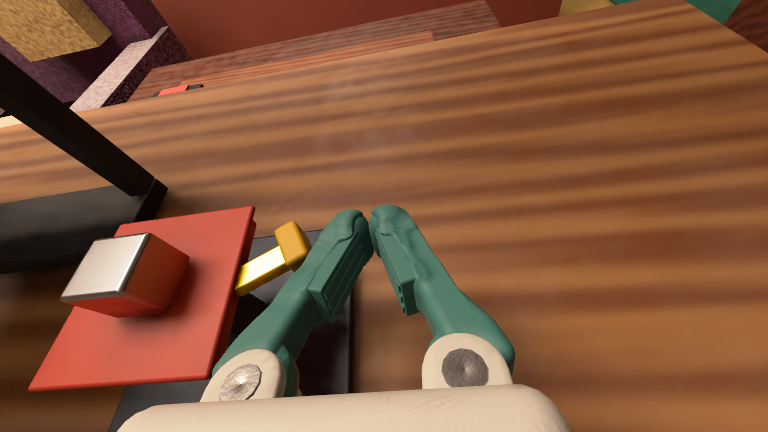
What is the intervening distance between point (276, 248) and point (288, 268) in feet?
0.03

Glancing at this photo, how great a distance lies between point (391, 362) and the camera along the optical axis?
151 millimetres

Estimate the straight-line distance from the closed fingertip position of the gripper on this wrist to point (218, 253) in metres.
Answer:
0.07

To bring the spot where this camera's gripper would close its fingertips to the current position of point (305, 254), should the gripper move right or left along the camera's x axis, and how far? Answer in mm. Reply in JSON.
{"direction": "left", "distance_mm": 25}

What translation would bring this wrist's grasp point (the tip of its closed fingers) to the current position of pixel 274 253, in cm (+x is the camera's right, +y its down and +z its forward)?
(-4.1, 1.1, -0.4)

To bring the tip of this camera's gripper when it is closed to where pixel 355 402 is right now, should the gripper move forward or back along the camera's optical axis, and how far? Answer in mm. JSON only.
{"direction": "back", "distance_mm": 78}

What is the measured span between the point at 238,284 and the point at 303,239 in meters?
0.03

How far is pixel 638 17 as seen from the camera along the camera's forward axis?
0.933ft

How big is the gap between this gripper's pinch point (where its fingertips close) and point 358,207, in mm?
91

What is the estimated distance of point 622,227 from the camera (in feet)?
0.56

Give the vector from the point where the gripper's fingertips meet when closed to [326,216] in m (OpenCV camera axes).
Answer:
(-0.038, -0.004, 0.090)

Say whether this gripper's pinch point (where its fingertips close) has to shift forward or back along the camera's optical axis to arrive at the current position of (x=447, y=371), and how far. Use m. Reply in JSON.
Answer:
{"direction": "back", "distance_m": 0.063}

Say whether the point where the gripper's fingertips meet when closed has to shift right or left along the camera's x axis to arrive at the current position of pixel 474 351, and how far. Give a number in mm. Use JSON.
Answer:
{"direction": "right", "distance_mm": 25}

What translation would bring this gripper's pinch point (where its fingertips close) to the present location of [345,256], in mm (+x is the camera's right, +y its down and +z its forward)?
(-8, 9, -23)

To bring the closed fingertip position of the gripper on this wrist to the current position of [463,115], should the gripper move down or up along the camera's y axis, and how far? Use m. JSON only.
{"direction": "up", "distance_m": 0.092}

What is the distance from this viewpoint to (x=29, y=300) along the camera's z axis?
216mm

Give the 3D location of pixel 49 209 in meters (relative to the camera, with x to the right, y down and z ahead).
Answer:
(-0.290, -0.006, 0.249)

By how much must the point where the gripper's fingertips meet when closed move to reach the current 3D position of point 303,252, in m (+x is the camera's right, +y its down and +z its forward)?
(-0.026, 0.009, -0.011)

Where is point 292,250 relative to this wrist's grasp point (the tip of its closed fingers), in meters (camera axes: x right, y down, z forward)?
(-0.031, 0.009, -0.010)
